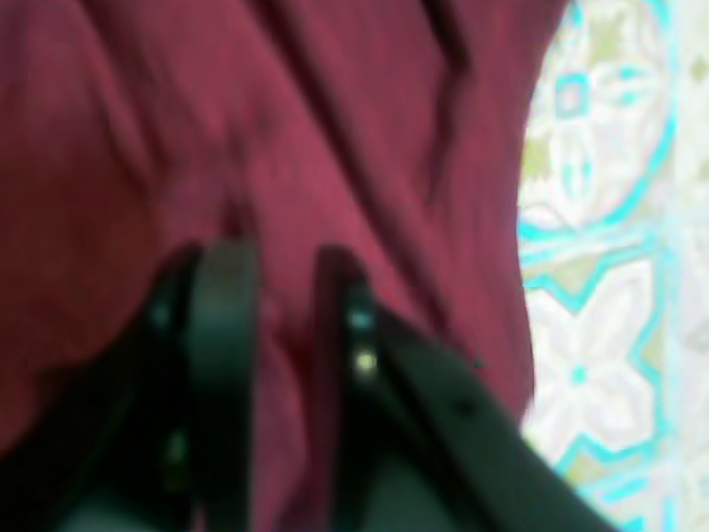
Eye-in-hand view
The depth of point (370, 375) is 8.8 cm.
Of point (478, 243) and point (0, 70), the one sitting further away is point (478, 243).
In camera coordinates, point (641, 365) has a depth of 25.1 cm.
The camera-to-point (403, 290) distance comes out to 20.5 cm.
